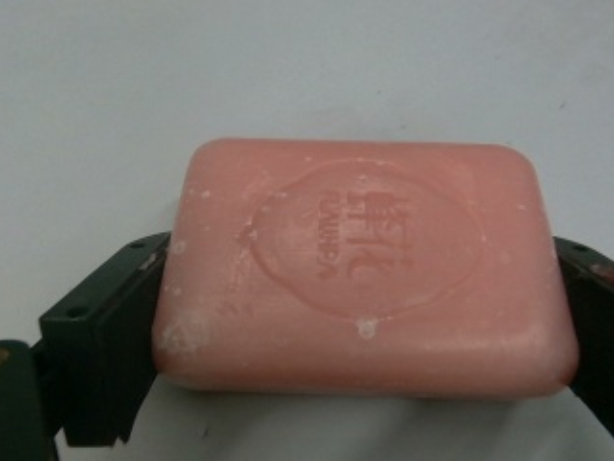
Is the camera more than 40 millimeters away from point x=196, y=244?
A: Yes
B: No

A: Yes

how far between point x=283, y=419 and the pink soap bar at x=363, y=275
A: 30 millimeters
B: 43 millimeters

B: 43 millimeters

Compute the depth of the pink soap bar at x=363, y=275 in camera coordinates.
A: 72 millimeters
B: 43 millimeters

A: 72 millimeters

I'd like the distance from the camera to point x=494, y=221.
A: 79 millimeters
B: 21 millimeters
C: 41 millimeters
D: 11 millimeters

A: 79 millimeters

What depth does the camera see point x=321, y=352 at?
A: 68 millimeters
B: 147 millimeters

A: 68 millimeters

